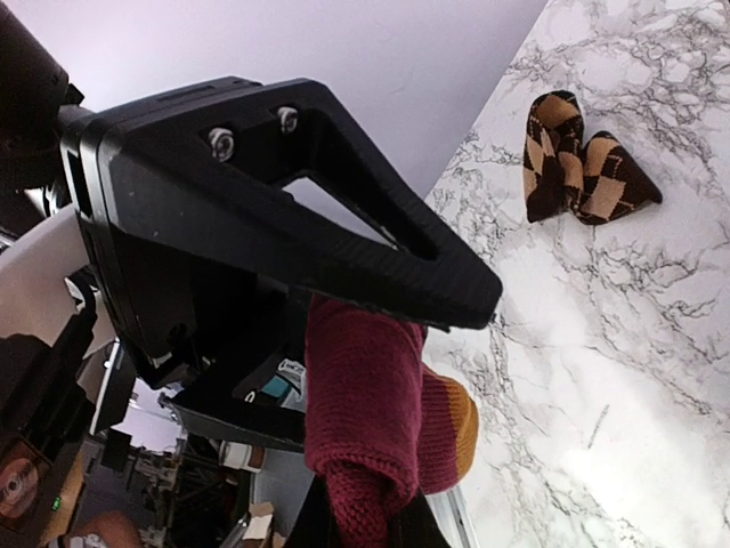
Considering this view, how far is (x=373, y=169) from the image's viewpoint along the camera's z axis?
89 millimetres

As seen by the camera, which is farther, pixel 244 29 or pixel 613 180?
pixel 244 29

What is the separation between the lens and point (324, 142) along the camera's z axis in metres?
0.10

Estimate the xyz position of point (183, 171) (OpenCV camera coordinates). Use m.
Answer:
(-0.030, -0.017, 0.062)

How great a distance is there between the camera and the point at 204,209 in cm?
6.4

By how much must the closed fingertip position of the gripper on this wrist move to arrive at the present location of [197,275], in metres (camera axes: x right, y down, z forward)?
(-0.051, -0.051, 0.024)

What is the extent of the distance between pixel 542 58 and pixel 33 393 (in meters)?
0.53

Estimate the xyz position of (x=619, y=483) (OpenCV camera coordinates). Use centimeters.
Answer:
(14.8, 11.8, 16.3)

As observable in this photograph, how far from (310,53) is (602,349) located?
0.50 meters

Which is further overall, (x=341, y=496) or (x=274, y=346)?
(x=274, y=346)

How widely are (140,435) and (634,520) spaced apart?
4.04 metres

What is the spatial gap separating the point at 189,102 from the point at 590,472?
26.0 cm

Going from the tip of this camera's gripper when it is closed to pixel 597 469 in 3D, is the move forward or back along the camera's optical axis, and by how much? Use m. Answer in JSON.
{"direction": "forward", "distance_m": 0.087}

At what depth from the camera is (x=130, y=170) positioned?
6.1cm

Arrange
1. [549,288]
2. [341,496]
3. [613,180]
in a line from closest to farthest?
[341,496] → [613,180] → [549,288]

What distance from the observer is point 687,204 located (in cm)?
18.6

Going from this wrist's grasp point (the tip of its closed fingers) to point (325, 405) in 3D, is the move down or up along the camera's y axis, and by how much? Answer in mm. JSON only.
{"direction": "up", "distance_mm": 24}

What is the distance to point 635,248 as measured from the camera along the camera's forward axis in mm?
216

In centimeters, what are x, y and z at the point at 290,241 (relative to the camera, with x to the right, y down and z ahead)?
(-1.1, -0.5, 6.5)

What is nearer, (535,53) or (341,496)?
(341,496)

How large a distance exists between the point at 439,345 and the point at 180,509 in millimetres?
3164

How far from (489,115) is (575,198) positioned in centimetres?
25.7

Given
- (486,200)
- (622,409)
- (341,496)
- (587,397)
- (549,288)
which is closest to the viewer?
(341,496)

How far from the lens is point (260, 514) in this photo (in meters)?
0.57

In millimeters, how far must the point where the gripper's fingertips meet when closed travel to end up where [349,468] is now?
31

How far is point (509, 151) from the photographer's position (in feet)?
1.31

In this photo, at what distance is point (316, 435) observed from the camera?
73mm
